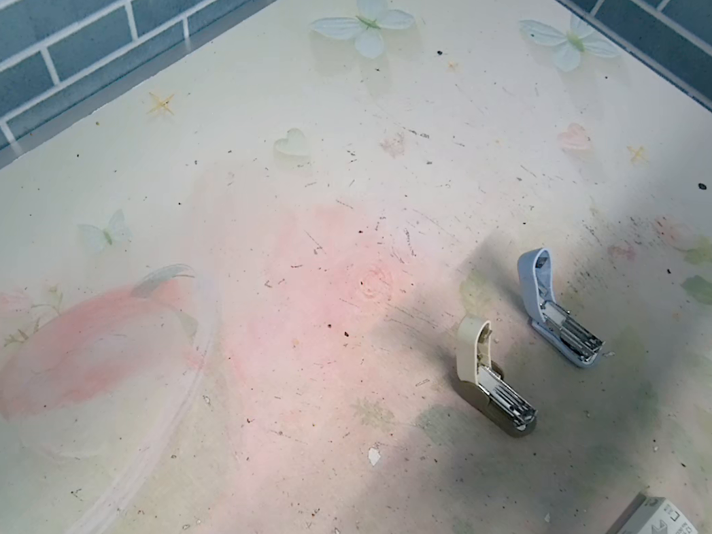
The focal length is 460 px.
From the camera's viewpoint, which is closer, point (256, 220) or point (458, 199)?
point (256, 220)

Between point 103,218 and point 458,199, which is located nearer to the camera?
point 103,218

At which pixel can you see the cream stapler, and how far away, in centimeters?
(493,380), 37.6 centimeters

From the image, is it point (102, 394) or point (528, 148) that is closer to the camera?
point (102, 394)

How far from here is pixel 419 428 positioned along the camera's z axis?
1.184ft

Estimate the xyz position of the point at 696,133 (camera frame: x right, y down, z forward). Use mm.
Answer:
(354, -123, 586)

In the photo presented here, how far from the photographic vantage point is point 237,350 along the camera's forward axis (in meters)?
0.359

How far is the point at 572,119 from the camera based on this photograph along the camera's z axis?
562 millimetres

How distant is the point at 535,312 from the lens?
41.7cm

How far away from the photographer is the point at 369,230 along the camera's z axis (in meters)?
0.441

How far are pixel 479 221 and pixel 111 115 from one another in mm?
370

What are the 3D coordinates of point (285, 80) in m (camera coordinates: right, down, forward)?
(-0.079, -0.176, 0.512)

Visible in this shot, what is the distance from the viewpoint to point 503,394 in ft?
1.218

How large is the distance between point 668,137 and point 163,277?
543 mm

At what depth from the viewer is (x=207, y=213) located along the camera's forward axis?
0.415 m

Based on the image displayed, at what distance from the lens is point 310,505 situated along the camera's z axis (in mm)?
314

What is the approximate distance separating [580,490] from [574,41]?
0.478m

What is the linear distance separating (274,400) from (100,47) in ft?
1.207
